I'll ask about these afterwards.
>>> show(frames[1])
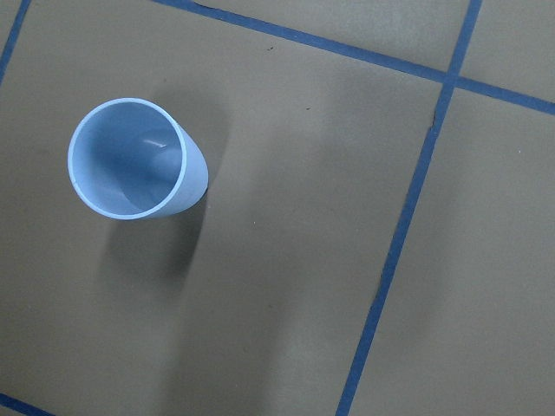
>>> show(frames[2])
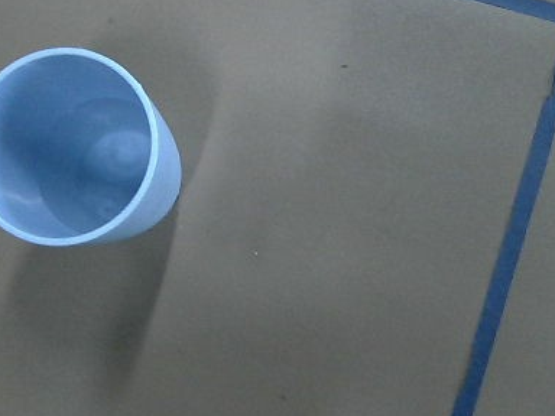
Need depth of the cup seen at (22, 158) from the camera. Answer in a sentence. By my estimate, the cup seen at (22, 158) is 29.1 cm from the camera.
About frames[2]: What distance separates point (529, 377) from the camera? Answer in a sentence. The estimated depth of point (529, 377) from the camera is 33.8 cm.
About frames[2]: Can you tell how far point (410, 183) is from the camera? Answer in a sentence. By my estimate, point (410, 183) is 34.9 cm from the camera.
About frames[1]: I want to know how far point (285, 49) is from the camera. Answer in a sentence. The distance between the lens and point (285, 49) is 35.5 cm.
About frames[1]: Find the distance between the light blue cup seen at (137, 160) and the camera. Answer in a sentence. The photo places the light blue cup seen at (137, 160) at a depth of 32.4 cm.
